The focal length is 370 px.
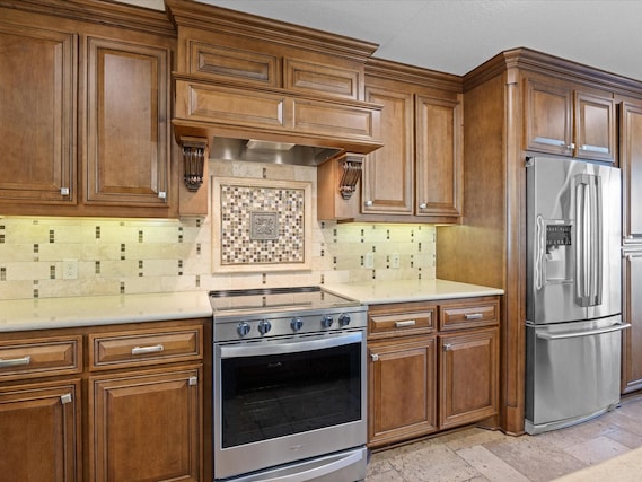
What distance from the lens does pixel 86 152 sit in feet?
6.21

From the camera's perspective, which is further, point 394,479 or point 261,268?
point 261,268

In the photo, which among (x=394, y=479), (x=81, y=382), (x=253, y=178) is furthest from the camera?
(x=253, y=178)

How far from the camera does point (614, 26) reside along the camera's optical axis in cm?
216

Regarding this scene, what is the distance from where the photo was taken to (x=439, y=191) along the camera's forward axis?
9.16ft

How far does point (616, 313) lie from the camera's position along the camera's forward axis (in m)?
2.77

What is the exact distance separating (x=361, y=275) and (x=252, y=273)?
2.82 feet

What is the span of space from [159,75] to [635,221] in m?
3.60

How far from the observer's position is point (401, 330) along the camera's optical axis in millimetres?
2219

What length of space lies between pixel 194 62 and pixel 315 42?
71 centimetres

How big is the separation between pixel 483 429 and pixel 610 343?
1122 mm

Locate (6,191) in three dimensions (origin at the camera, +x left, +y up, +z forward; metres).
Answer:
(1.53, 0.24, 1.76)

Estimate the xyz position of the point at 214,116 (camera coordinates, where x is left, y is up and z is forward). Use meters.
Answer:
(0.53, 0.62, 1.83)

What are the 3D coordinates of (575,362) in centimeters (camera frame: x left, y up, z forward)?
(-172, -82, 255)

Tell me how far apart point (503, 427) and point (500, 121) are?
205 centimetres

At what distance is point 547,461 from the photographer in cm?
221

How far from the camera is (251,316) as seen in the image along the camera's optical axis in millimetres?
1795

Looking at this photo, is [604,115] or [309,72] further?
[604,115]

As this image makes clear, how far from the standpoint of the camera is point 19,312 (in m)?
1.71

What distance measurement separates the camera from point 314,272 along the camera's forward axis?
8.85 ft

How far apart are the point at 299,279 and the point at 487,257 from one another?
1.34 meters

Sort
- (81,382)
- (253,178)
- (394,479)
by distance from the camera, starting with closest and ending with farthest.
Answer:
(81,382) < (394,479) < (253,178)

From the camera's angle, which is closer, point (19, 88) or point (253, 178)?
point (19, 88)
